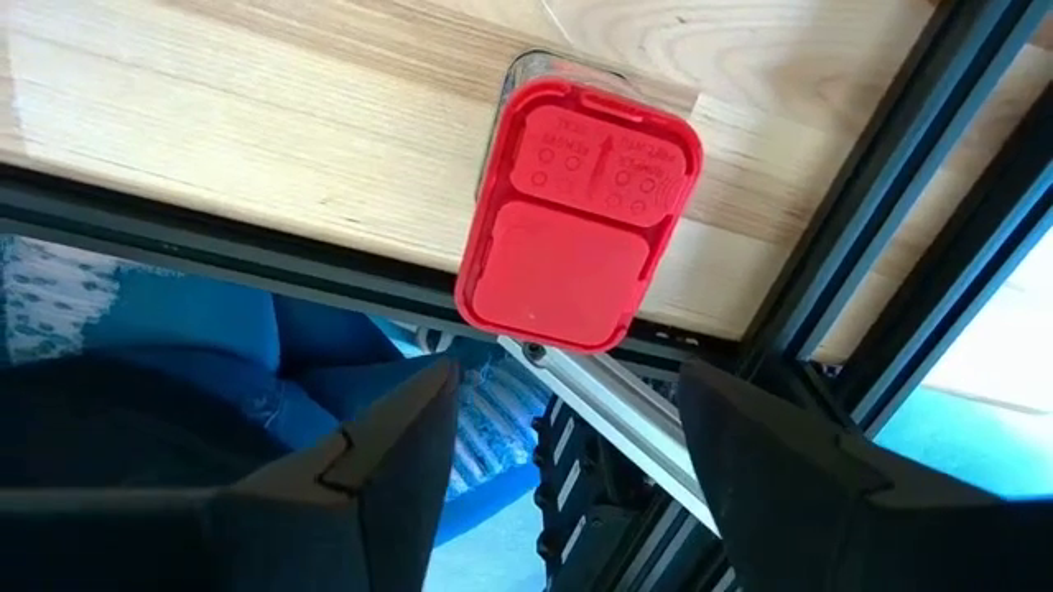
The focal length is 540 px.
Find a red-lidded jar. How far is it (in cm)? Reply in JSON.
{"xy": [575, 221], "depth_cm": 12.8}
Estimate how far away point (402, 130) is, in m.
0.20
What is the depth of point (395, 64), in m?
0.18
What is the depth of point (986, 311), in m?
0.24
